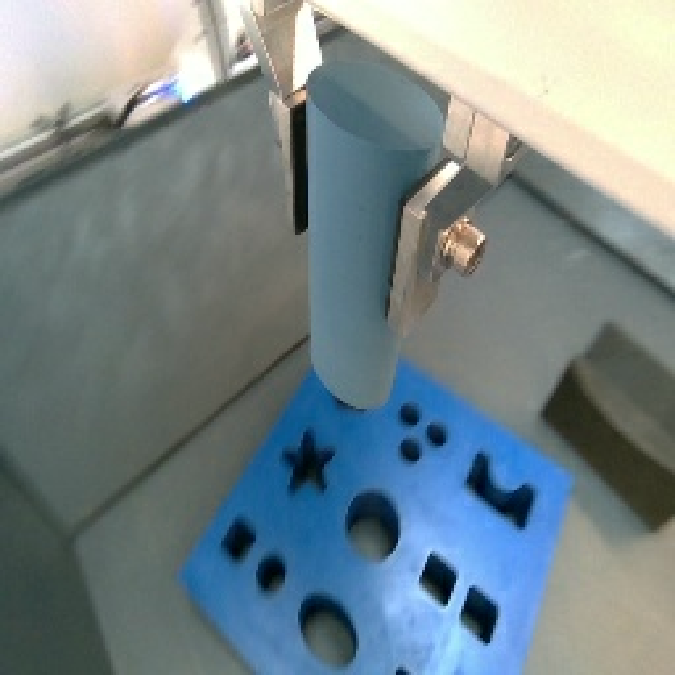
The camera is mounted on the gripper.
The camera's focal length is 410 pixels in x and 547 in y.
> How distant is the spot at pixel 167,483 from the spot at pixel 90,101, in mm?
The distance is about 630 mm.
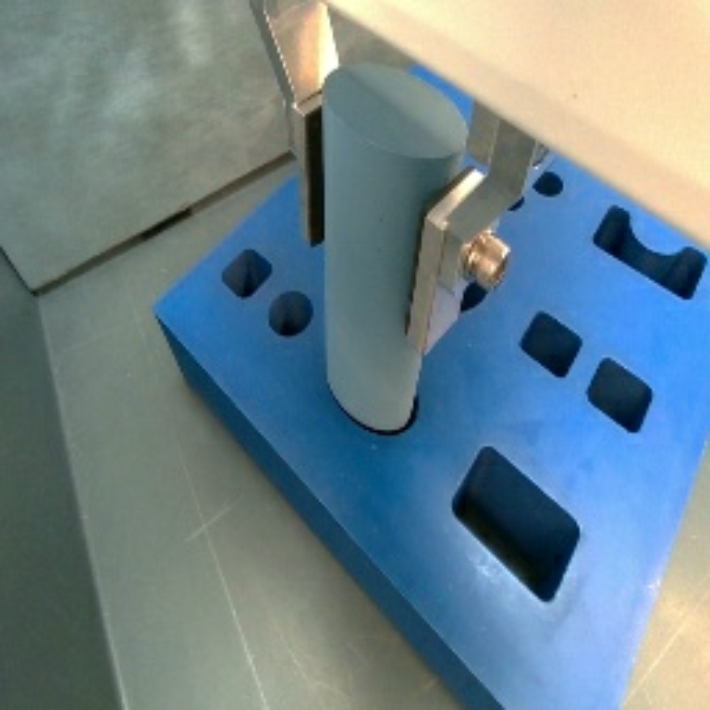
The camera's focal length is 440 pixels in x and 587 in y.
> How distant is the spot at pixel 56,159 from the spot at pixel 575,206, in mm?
The distance is about 330 mm.
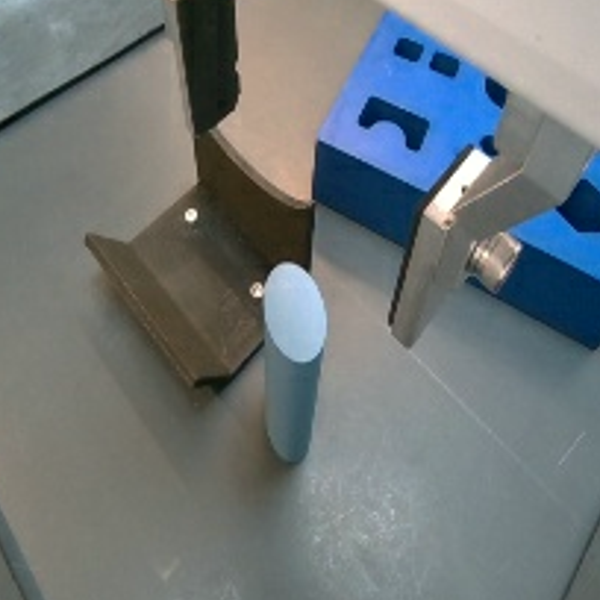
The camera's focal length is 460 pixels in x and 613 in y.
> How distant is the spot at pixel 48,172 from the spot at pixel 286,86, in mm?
The distance is about 226 mm.
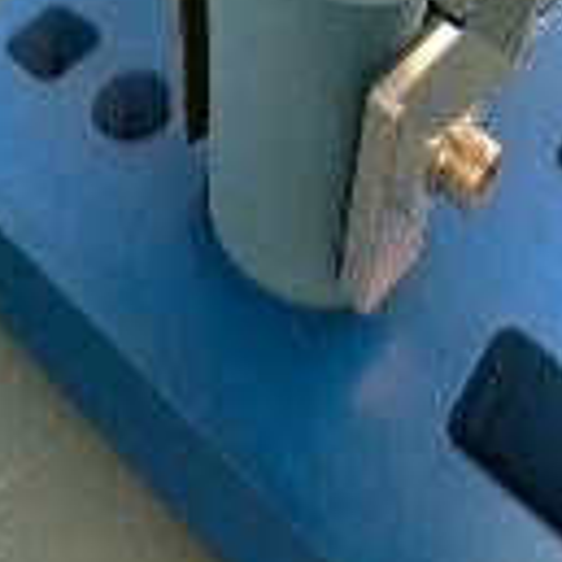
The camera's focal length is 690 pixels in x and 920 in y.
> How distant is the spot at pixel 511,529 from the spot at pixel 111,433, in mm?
The distance is about 102 mm.
